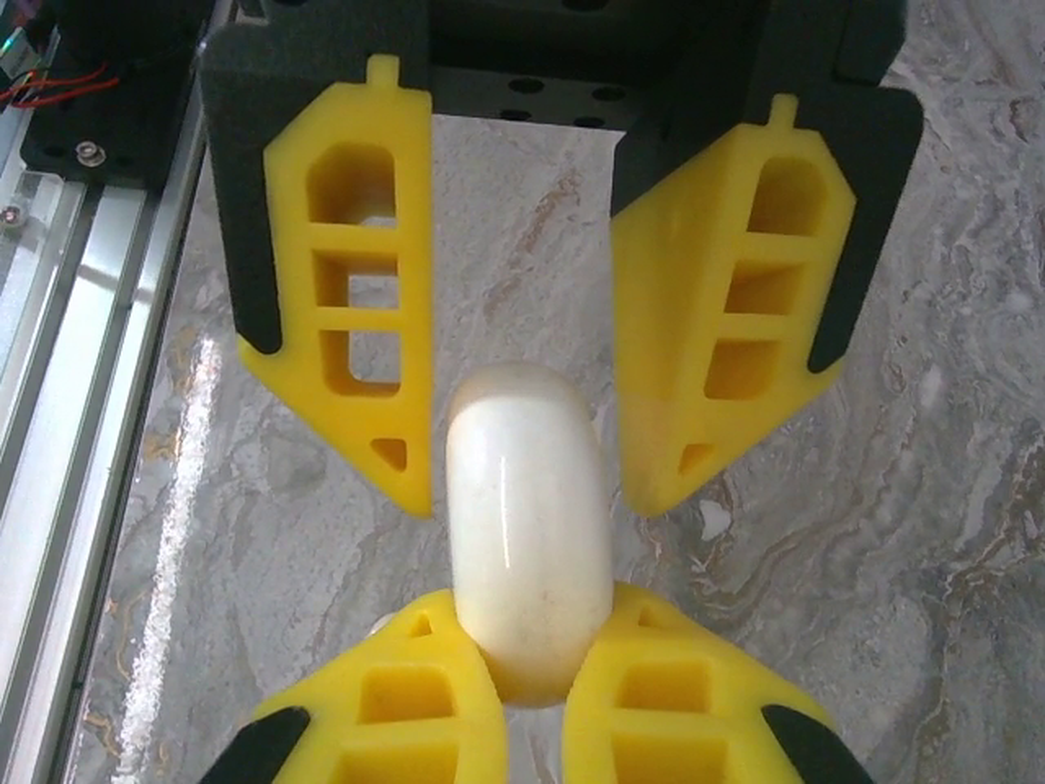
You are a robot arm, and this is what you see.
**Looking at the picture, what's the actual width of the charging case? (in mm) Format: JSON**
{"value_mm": 19}

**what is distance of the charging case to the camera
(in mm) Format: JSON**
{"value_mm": 72}

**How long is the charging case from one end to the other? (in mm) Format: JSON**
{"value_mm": 42}

